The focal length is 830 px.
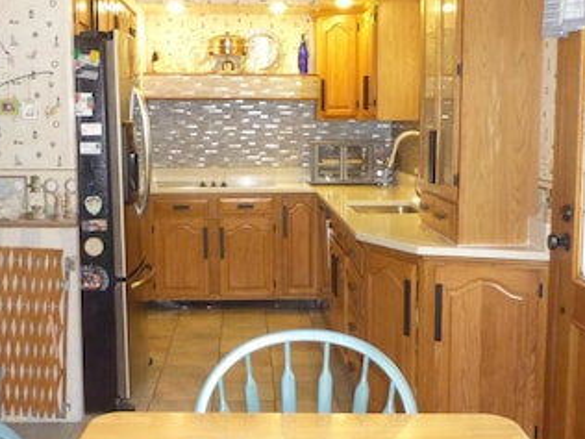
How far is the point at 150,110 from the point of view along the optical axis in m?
6.40

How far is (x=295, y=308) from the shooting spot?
20.1 feet

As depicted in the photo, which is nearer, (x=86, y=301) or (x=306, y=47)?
(x=86, y=301)

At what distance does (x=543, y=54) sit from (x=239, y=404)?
210 cm

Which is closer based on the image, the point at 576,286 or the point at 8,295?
the point at 576,286

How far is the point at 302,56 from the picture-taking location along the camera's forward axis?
6.28 m

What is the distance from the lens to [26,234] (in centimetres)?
365

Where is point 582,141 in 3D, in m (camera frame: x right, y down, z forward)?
(1.00, -0.27, 2.89)

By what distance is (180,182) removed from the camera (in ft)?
21.0

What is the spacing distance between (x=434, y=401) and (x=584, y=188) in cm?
98

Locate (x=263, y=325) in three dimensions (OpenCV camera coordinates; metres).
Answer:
(-0.20, 0.72, 5.62)

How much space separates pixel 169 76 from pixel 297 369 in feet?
8.53

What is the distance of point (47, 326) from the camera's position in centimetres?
366

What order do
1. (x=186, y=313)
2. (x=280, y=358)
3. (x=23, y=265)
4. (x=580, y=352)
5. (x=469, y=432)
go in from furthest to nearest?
(x=186, y=313), (x=280, y=358), (x=23, y=265), (x=580, y=352), (x=469, y=432)

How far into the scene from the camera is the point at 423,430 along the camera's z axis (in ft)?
5.27

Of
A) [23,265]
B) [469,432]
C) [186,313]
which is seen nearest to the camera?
[469,432]

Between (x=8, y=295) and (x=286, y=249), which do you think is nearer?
(x=8, y=295)

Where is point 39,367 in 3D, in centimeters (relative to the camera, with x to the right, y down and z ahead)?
(-114, 67, 369)

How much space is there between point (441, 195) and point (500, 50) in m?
0.67

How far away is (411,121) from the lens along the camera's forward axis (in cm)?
600

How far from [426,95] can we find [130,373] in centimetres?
191

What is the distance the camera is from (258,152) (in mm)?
6493

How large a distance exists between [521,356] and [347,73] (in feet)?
10.6
